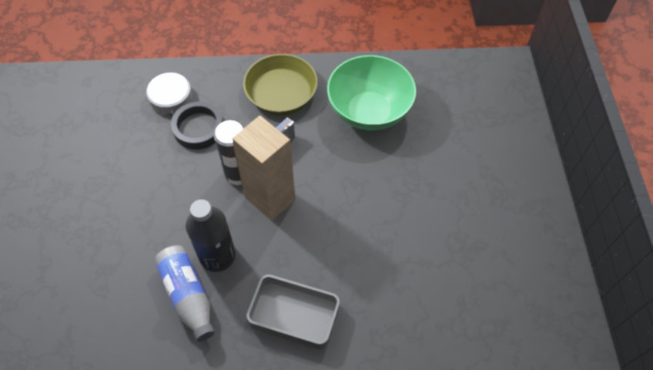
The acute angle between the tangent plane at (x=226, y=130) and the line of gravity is 90°.
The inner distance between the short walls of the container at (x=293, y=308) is 5.0 inches.
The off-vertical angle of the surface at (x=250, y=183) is 0°.
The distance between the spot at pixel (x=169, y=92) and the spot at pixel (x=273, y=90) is 8.1 inches.
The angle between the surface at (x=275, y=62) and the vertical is 23°.
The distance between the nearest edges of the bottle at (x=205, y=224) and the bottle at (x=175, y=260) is 0.5 inches.
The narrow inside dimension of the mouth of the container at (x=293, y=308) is 3.1 inches.
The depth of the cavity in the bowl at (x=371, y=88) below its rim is 2.4 inches.
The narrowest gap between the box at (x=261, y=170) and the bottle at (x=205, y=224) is 3.1 inches.
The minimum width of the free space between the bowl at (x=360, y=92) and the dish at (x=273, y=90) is 1.4 inches.
